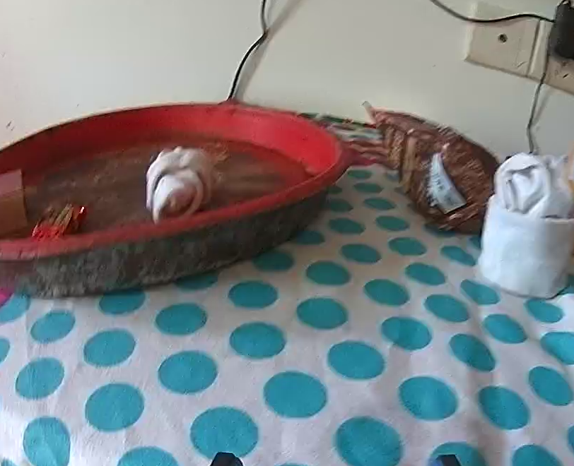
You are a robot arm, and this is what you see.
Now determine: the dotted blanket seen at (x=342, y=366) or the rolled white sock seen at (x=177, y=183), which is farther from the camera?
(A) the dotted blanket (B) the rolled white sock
(B)
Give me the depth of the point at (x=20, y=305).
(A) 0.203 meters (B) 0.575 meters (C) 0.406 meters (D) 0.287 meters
(A)
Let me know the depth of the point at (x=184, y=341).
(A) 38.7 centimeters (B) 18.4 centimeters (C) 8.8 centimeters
(B)
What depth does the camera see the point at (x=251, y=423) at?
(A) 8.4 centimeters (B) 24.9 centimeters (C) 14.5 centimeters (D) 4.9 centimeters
(C)
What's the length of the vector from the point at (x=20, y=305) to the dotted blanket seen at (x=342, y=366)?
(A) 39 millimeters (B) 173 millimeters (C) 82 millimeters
(B)
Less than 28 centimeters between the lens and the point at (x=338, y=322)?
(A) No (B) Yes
(B)
